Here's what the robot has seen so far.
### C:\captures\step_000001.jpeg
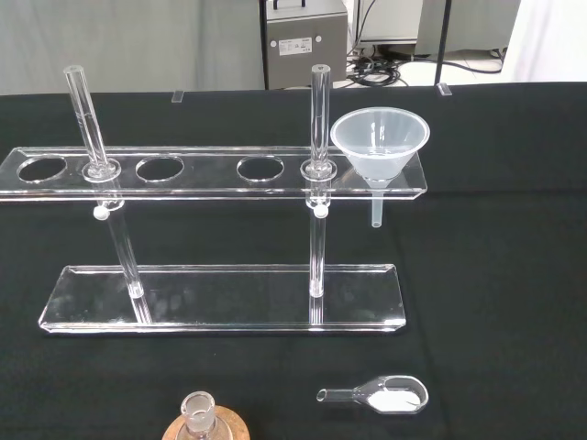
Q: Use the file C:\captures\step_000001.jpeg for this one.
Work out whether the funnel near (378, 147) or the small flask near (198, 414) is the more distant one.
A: funnel
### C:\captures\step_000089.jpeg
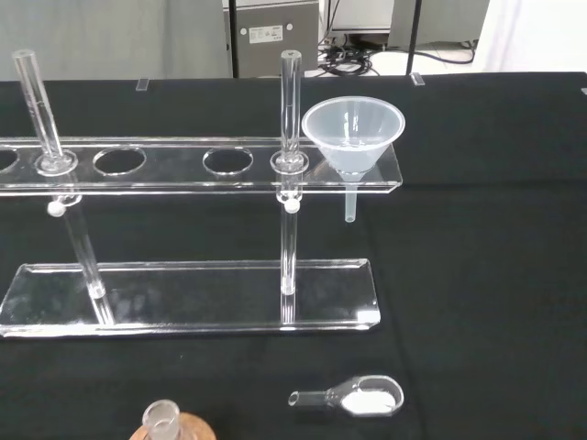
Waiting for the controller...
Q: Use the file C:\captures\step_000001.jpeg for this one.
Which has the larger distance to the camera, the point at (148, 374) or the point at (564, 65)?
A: point at (564, 65)
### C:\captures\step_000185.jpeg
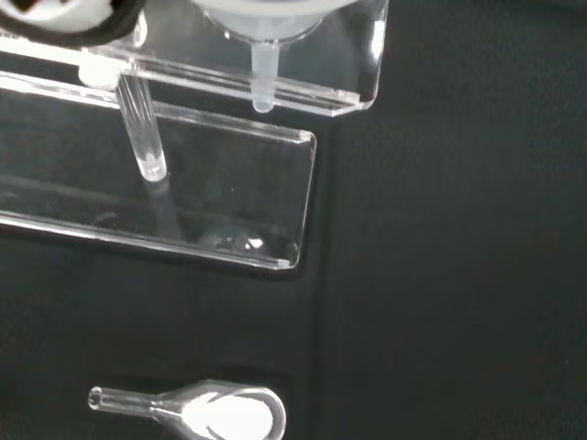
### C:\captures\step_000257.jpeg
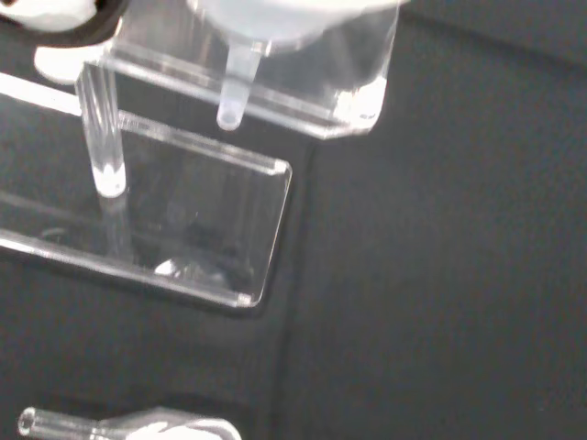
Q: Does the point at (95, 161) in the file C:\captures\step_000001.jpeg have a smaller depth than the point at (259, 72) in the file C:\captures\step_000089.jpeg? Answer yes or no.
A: yes
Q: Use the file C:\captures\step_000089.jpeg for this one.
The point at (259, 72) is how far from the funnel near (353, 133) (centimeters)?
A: 156.3
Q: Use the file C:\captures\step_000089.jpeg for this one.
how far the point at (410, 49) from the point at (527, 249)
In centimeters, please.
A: 151.2
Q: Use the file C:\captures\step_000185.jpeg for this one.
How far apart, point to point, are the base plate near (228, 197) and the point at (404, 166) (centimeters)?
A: 12.2
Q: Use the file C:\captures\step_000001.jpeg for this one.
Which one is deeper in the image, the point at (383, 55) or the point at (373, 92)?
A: point at (383, 55)
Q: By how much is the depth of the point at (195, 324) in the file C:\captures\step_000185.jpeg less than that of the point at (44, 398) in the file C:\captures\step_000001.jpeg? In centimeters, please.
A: 22.3
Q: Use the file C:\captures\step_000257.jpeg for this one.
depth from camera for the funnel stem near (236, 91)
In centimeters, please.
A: 15.5
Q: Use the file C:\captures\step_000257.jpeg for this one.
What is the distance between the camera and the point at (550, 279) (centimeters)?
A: 37.5
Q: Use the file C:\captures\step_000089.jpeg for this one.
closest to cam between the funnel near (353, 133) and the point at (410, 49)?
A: funnel near (353, 133)
